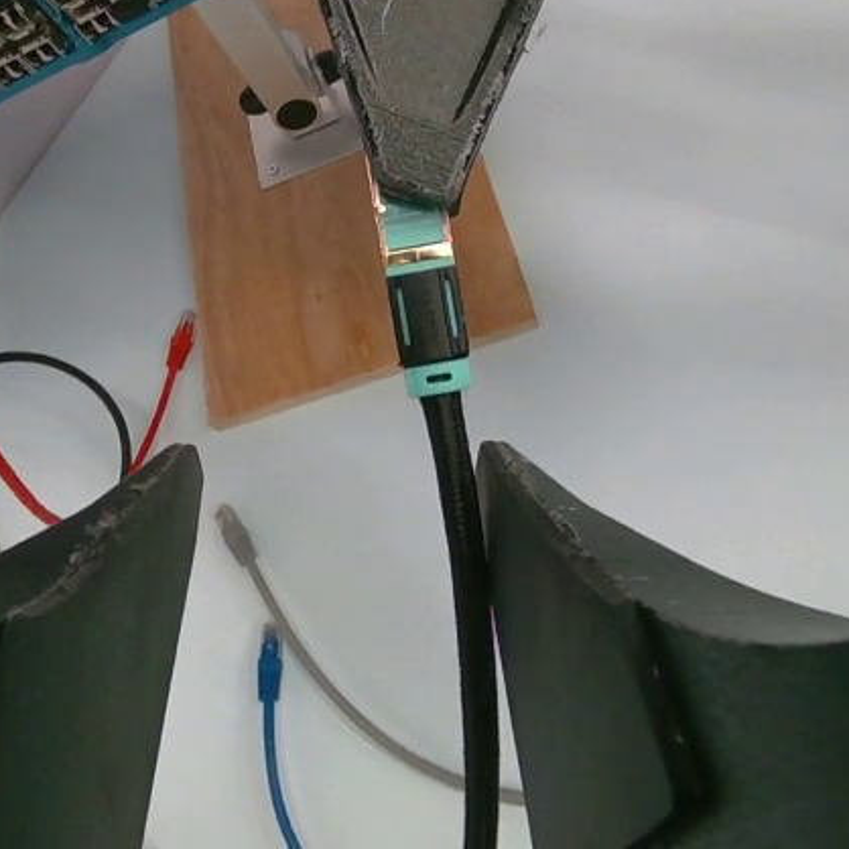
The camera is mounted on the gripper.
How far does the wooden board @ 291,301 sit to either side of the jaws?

3.4 cm to the left

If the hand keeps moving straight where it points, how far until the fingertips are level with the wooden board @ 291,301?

approximately 29.5 cm

